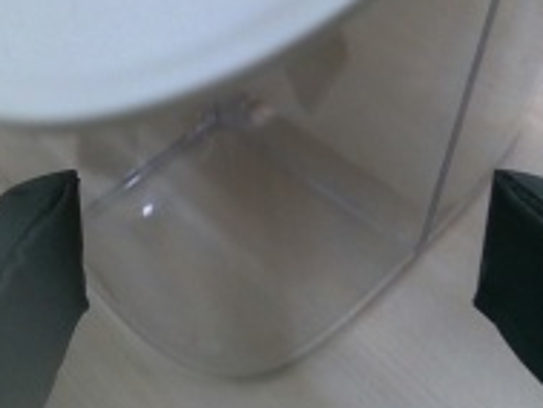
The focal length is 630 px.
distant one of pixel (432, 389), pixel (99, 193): pixel (99, 193)
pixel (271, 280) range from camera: 18.7 centimetres
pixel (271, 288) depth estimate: 18.5 centimetres
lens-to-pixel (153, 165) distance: 21.5 centimetres
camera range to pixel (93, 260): 19.4 centimetres
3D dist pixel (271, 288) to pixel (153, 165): 6.3 centimetres
